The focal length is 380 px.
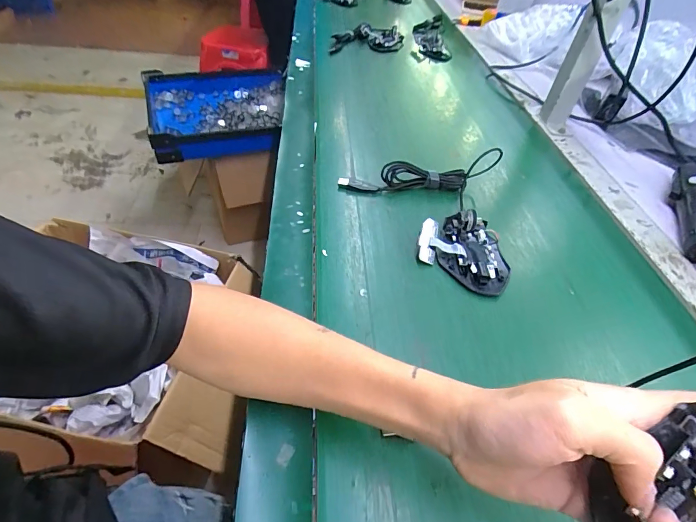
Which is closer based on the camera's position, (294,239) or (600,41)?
(294,239)

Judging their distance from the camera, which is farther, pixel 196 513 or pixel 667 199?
pixel 667 199

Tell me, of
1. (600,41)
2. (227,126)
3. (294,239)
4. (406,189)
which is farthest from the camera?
(227,126)

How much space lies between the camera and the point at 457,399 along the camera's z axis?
21.2cm

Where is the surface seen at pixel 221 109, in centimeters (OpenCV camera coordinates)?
(-41.4, -49.5, 124.3)

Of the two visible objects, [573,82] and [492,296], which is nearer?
[492,296]

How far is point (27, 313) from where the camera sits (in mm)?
194

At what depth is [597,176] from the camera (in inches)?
22.53

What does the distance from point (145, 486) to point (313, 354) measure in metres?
0.283

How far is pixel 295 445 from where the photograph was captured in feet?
0.902

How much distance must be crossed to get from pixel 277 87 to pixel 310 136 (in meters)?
0.932

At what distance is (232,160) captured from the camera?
3.770 feet

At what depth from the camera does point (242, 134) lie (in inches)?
41.50

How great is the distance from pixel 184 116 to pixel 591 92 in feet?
3.689

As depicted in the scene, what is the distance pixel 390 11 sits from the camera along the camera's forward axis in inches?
46.21

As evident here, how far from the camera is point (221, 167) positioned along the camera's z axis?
117.0cm

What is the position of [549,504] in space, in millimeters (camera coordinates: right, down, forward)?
(110, 133, 207)

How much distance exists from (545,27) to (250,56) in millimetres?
1011

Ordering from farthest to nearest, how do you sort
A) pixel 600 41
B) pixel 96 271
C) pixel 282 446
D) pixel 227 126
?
pixel 227 126, pixel 600 41, pixel 282 446, pixel 96 271

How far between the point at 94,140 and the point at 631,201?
77.65 inches

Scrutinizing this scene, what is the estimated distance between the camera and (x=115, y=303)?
23.6 centimetres

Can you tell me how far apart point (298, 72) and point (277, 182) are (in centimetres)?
38.1

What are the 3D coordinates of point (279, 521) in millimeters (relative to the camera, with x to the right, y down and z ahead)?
(-44, 168, 245)
